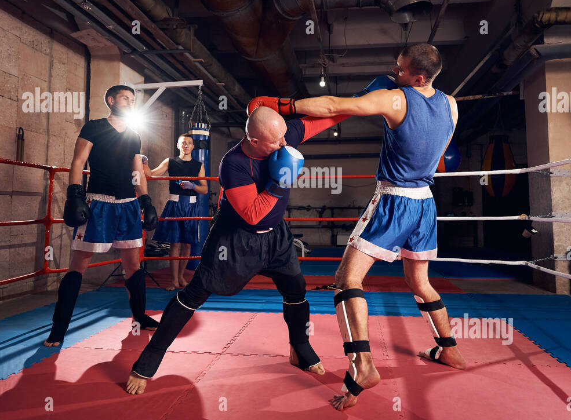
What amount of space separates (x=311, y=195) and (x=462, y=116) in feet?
18.0

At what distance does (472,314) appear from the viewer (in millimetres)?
3130

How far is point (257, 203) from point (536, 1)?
4.97 meters

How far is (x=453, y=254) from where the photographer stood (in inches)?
357

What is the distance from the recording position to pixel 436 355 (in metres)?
2.06

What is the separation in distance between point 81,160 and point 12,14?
3.02 m

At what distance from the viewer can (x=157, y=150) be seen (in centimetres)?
691

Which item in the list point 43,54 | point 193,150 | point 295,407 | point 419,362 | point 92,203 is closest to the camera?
point 295,407

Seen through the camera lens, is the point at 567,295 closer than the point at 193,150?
Yes

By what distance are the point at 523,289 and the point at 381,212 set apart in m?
3.64

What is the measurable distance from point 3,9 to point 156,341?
14.4ft

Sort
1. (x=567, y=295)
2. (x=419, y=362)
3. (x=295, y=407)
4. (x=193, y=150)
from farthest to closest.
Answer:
(x=193, y=150) → (x=567, y=295) → (x=419, y=362) → (x=295, y=407)

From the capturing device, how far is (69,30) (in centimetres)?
483

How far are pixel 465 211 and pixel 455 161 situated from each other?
9123 millimetres

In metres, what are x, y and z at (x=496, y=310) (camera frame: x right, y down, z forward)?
(2.00, 0.95, 3.24)

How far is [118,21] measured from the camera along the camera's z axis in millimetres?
4362

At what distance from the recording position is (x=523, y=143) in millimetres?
10288

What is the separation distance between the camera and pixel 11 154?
13.8 ft

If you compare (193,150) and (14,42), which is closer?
(14,42)

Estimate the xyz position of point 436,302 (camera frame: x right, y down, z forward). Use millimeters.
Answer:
(863, 528, 1978)

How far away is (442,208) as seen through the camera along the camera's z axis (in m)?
11.1

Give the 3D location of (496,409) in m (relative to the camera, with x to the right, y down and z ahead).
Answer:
(0.94, 0.88, 1.52)

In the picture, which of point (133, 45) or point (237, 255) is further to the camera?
point (133, 45)
